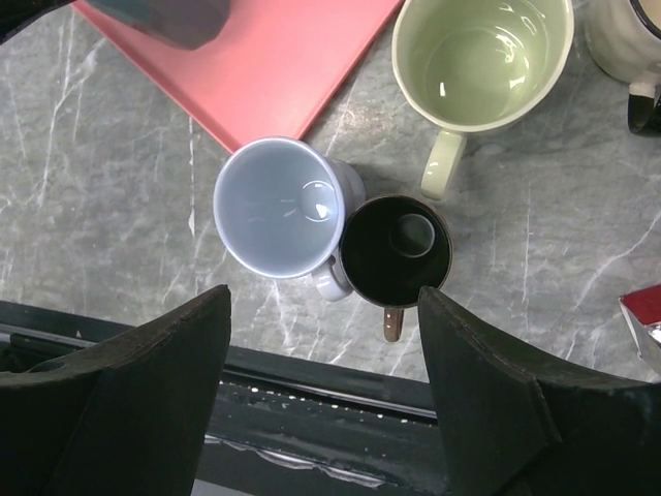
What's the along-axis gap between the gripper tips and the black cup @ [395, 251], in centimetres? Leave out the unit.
12

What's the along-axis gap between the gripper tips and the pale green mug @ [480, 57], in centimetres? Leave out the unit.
20

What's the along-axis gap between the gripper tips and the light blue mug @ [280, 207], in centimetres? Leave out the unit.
13

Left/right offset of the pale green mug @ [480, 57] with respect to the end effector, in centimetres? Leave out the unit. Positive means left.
-10

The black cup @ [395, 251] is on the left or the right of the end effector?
right

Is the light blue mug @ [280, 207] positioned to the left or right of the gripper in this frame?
left

